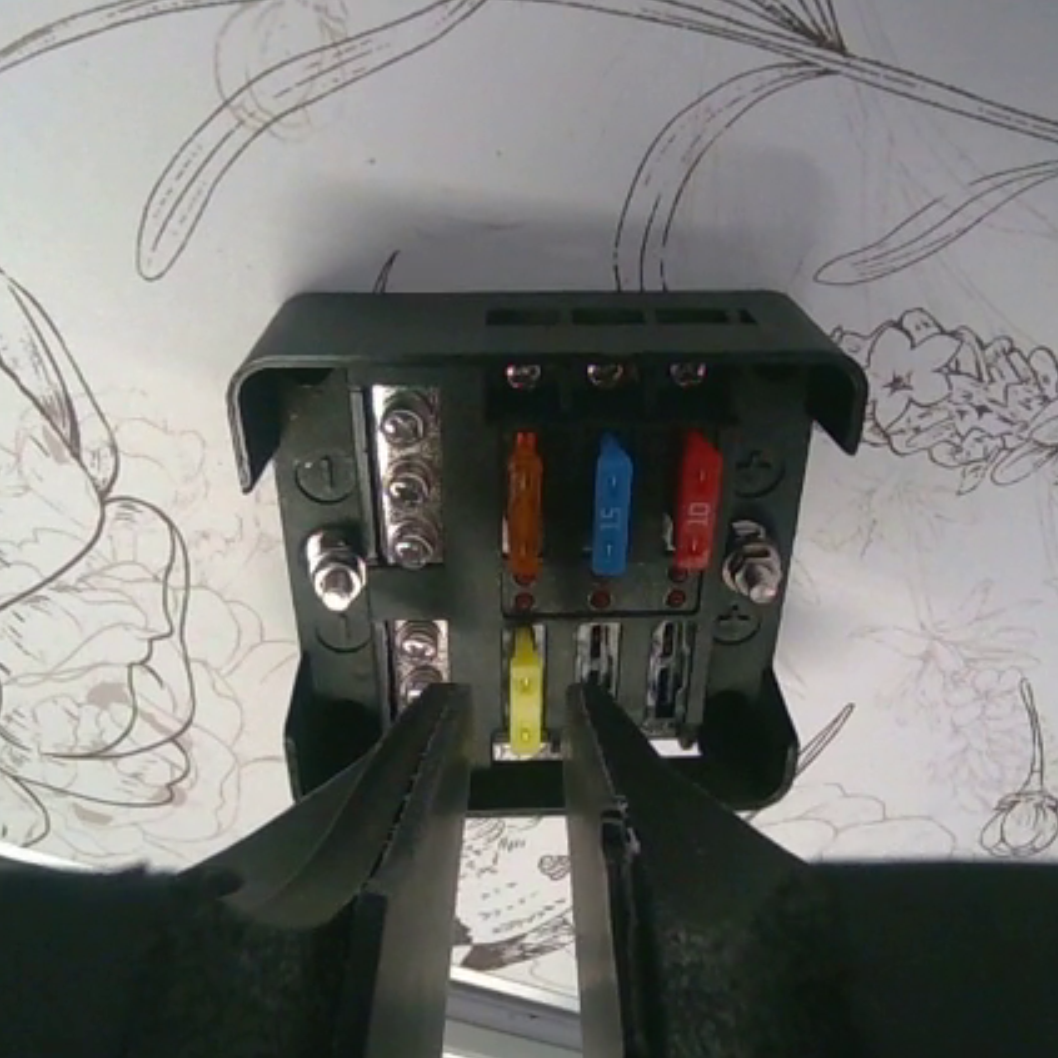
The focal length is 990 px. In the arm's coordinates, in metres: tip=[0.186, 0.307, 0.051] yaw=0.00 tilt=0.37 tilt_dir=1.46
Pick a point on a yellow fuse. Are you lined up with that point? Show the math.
Yellow fuse: at (526, 671)
Going straight down, the gripper lands at: (492, 643)
Gap right in the image ≈ 0.006 m
Gap up in the image ≈ -0.004 m
Image right, in the arm's axes = (cos(yaw), sin(yaw)) = (cos(0.00), sin(0.00)) = (1.000, 0.000)
Image up, in the arm's axes = (-sin(yaw), cos(yaw)) = (0.000, 1.000)
Move = gap right · image right + gap up · image up = 0.006 · (1.000, 0.000) + (-0.004) · (0.000, 1.000) = (0.006, -0.004) m
New position = tip + move = (0.186, 0.307) + (0.006, -0.004) = (0.192, 0.303) m
Length of the move = √(0.006² + (-0.004)²) = 0.007 m
Lined up (within 0.02 m)? 0.007 < 0.02, so yes
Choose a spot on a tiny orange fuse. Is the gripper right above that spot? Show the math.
Tiny orange fuse: at (526, 468)
Going straight down, the gripper lands at: (492, 643)
Gap right in the image ≈ 0.006 m
Gap up in the image ≈ 0.034 m
Image right, in the arm's axes = (cos(yaw), sin(yaw)) = (cos(0.00), sin(0.00)) = (1.000, 0.000)
Image up, in the arm's axes = (-sin(yaw), cos(yaw)) = (0.000, 1.000)
Move = gap right · image right + gap up · image up = 0.006 · (1.000, 0.000) + 0.034 · (0.000, 1.000) = (0.006, 0.034) m
New position = tip + move = (0.186, 0.307) + (0.006, 0.034) = (0.192, 0.341) m
Length of the move = √(0.006² + 0.034²) = 0.035 m
Lined up (within 0.02 m)? 0.035 ≥ 0.02, so no
